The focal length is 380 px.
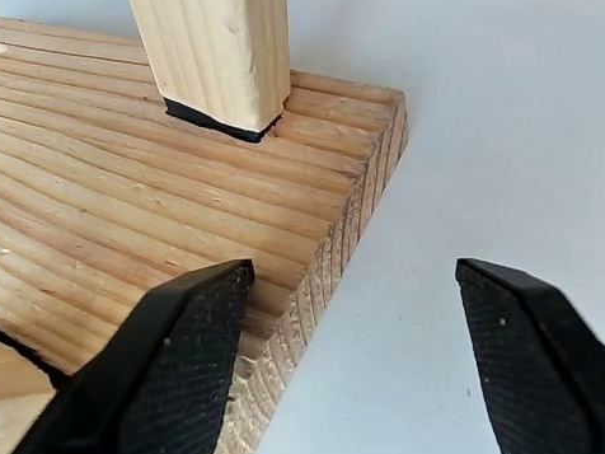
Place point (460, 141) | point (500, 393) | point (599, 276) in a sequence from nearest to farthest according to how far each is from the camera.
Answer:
point (500, 393) → point (599, 276) → point (460, 141)

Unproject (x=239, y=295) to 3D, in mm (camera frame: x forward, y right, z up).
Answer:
(91, -14, -16)

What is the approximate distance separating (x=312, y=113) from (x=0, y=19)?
0.174 meters

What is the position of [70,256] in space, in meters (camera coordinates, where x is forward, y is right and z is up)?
(0.117, -0.066, -0.009)

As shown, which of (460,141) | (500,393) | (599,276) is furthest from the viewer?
(460,141)

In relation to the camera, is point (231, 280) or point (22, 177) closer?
point (231, 280)

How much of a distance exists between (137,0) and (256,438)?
0.400 ft

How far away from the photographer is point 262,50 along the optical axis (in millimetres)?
108

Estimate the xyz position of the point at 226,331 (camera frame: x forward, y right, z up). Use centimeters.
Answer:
(8.4, -1.6, -2.3)

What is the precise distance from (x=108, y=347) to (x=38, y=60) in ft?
0.535

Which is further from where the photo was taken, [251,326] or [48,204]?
[48,204]

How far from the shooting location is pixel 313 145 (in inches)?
4.72

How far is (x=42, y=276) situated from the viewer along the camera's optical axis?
116 millimetres

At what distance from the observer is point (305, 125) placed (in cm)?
12.5

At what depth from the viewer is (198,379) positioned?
73 millimetres

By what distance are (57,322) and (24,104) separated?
98mm

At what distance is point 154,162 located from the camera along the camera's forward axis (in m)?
0.129

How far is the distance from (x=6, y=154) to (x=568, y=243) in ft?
0.621

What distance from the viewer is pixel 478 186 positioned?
128mm

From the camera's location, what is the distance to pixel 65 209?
12.7 centimetres

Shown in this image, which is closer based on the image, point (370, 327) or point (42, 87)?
point (370, 327)

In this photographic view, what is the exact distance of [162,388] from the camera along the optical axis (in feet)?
0.200

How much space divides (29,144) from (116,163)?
3.8 centimetres
